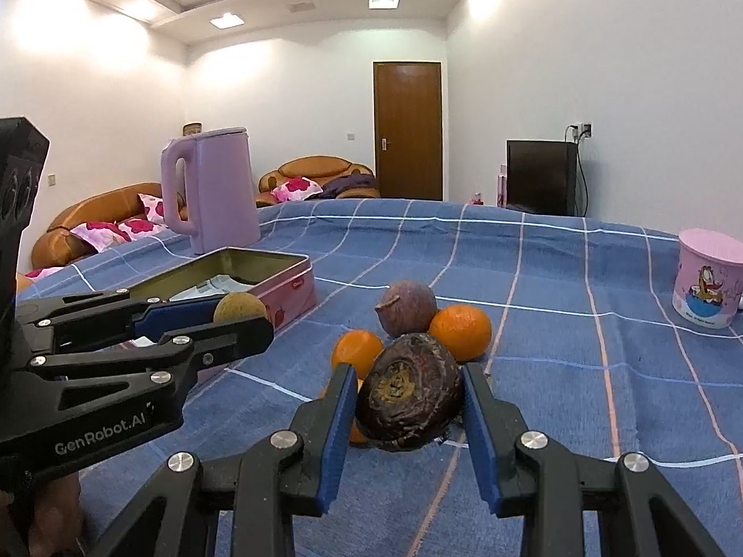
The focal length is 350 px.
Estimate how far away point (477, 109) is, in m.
3.093
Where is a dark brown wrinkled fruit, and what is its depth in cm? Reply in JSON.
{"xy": [412, 392], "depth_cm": 10.5}
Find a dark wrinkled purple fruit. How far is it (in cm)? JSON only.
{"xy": [405, 310], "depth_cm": 26.0}
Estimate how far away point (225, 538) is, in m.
0.108
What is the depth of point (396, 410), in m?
0.103
